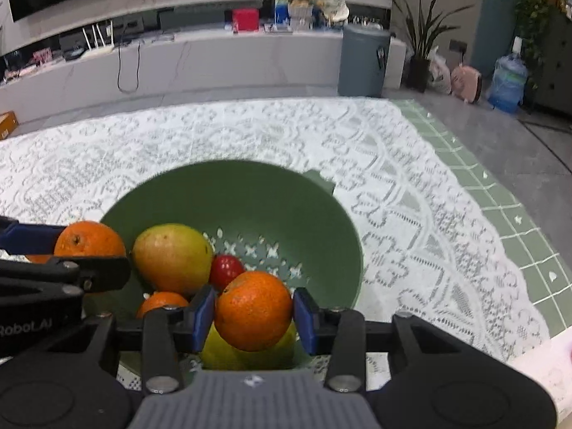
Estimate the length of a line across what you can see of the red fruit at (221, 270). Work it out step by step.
Actual size ≈ 3.0 cm
Edges: (209, 281), (236, 258)
Apparent size = √((236 - 209)² + (281 - 258)²) = 35 px
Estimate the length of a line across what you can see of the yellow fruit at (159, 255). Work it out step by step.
Actual size ≈ 6.4 cm
Edges: (132, 249), (210, 266)
Apparent size = √((210 - 132)² + (266 - 249)²) = 80 px
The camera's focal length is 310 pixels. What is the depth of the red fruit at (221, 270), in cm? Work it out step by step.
Distance = focal length · actual size / apparent size = 310 · 3.0 / 35 = 26.6 cm
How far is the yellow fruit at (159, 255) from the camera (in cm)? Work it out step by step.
Distance = focal length · actual size / apparent size = 310 · 6.4 / 80 = 24.8 cm
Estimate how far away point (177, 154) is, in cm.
43.2
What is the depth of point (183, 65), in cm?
151.1
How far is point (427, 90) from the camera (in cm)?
170.3
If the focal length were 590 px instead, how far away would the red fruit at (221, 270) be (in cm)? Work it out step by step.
Distance = focal length · actual size / apparent size = 590 · 3.0 / 35 = 50.6 cm
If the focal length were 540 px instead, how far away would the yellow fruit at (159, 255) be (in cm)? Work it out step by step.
Distance = focal length · actual size / apparent size = 540 · 6.4 / 80 = 43.2 cm
